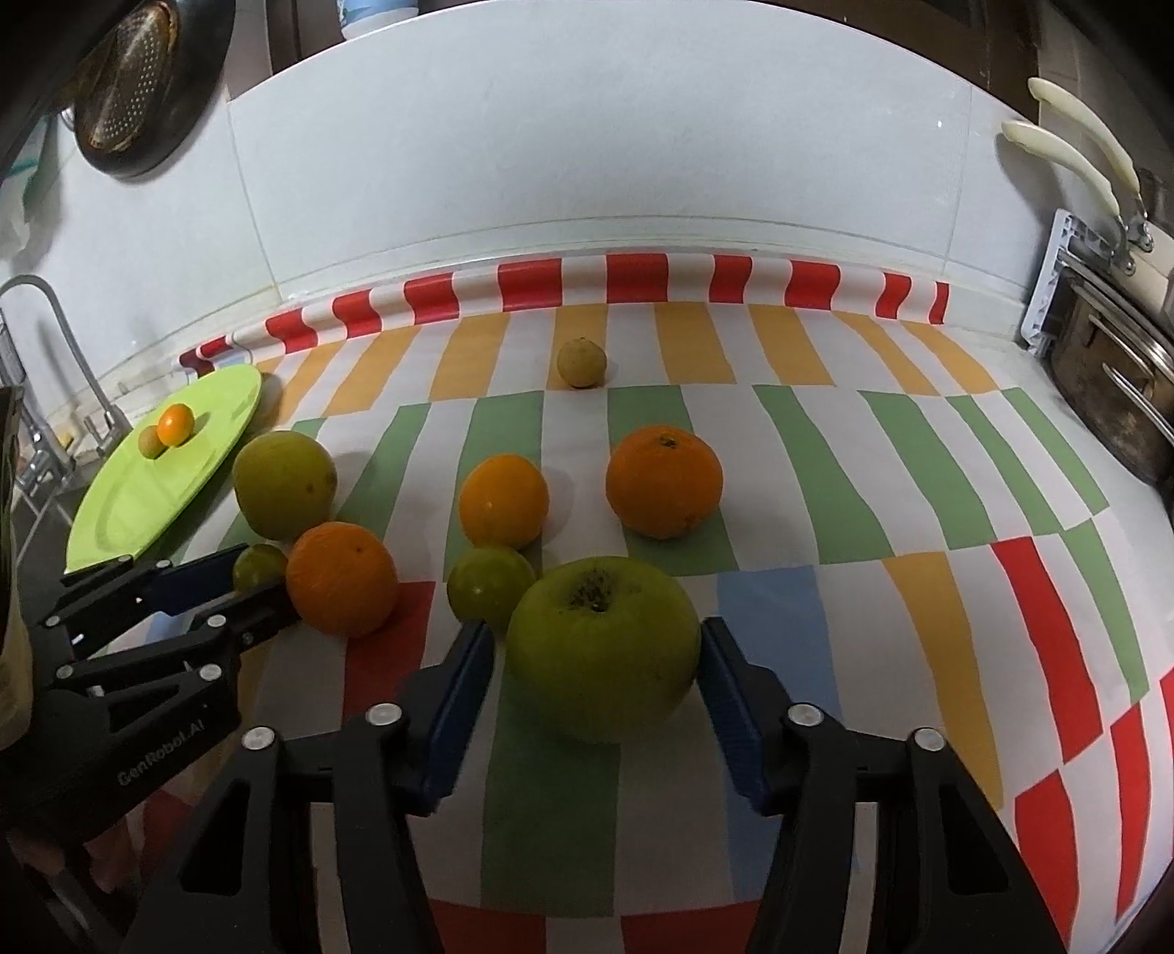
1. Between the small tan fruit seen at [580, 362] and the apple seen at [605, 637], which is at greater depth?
The small tan fruit lies farther out.
